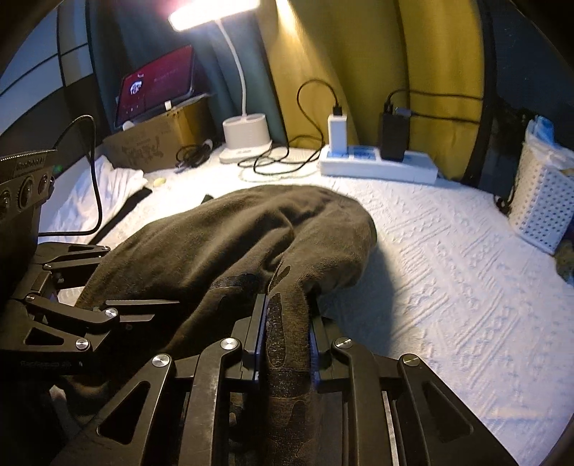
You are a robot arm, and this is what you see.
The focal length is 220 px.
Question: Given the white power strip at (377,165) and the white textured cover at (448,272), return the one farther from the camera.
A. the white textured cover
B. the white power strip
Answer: B.

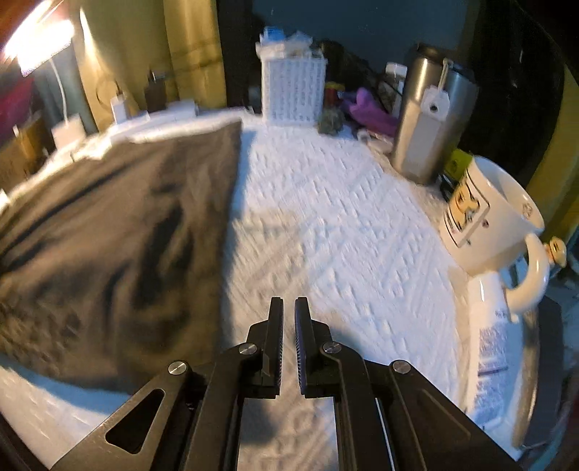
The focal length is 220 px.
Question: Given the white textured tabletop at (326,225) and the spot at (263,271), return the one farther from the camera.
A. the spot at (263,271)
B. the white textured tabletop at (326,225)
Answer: B.

